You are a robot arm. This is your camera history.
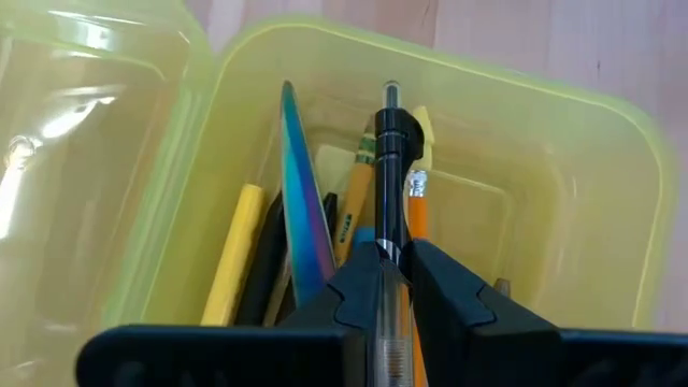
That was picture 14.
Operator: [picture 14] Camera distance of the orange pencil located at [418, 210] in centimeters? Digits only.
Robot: 13.1
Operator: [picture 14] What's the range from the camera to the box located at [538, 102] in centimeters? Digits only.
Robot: 14.5
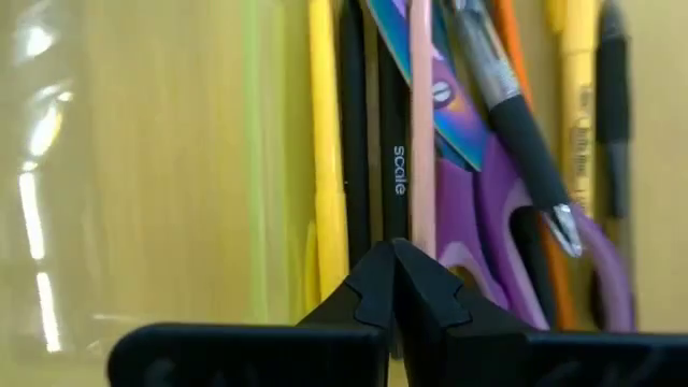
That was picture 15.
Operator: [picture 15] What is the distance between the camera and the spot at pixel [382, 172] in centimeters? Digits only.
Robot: 12.2
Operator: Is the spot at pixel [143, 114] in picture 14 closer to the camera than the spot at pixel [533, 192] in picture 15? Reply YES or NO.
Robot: NO
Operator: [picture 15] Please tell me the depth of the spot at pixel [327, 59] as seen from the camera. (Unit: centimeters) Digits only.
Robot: 11.8
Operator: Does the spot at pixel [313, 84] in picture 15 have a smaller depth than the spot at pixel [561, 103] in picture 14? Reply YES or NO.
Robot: YES
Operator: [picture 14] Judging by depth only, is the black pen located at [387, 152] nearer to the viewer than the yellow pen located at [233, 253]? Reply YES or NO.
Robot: YES
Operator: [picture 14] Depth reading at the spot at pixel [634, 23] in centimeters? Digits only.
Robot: 14.9
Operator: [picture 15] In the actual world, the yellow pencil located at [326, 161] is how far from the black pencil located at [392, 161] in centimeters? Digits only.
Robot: 2.3
